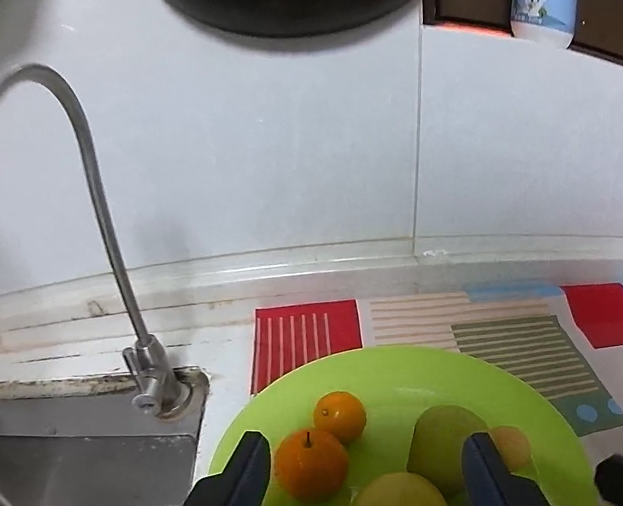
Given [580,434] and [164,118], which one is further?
[164,118]

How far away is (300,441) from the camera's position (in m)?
0.19

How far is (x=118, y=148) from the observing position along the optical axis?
0.30 metres

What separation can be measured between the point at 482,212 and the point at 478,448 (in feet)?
0.94

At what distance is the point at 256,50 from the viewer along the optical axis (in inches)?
10.98

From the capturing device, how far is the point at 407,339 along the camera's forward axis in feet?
1.03

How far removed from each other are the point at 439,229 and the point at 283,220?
5.39 inches

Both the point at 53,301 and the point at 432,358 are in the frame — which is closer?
the point at 432,358

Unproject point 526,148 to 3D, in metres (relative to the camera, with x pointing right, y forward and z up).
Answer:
(0.183, 0.314, 0.100)

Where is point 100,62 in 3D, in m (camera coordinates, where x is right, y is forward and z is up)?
(-0.172, 0.271, 0.161)

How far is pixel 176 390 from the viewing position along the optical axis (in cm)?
29.7

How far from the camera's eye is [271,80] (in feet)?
0.95

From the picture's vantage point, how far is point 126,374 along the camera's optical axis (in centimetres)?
31.9

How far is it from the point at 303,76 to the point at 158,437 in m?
0.29

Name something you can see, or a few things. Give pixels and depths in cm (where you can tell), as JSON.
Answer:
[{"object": "green plate", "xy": [503, 376], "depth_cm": 24.2}, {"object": "steel sink", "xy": [7, 482]}, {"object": "curved tap", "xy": [113, 257], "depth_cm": 24.1}]

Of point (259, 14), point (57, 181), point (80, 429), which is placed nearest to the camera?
point (259, 14)

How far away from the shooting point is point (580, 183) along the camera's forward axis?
0.33 meters

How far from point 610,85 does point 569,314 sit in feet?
0.75
